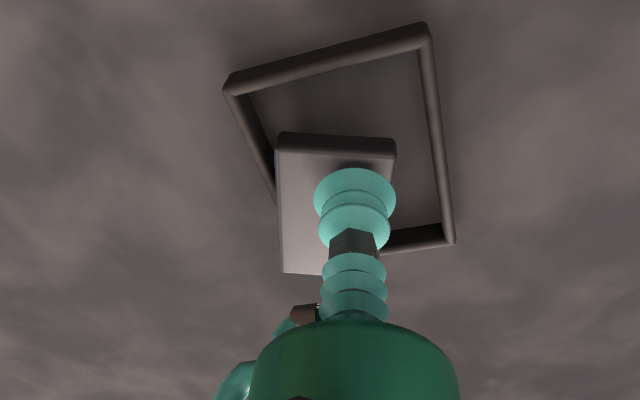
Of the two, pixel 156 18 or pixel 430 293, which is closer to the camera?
pixel 156 18

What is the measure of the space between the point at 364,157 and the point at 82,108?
0.313 feet

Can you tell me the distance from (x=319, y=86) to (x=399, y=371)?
88mm

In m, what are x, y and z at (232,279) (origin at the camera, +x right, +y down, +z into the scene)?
(-0.040, 0.037, 0.189)

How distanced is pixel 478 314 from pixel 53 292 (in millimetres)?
208

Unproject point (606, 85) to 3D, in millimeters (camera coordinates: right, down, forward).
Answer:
(83, -33, 119)

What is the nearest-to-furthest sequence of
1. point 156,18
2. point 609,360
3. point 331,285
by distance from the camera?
point 331,285
point 156,18
point 609,360

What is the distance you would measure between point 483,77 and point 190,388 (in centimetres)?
25.0

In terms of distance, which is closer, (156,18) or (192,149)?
(156,18)

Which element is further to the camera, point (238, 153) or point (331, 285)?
point (238, 153)

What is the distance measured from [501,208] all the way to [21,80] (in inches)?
6.63

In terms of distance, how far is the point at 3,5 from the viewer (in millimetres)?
116

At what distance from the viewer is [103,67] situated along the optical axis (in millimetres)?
126

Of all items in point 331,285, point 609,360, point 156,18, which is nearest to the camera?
point 331,285

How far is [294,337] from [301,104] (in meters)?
0.080

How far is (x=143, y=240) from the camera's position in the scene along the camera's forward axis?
176mm

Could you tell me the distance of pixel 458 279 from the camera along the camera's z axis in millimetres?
178

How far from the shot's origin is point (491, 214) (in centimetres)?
15.3

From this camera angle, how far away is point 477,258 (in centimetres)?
16.9

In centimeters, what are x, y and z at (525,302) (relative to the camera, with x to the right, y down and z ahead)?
(9.3, 4.6, 18.5)

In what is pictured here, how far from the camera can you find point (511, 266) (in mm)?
171

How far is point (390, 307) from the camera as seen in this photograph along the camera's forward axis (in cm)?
19.4

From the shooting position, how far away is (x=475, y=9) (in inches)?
4.27
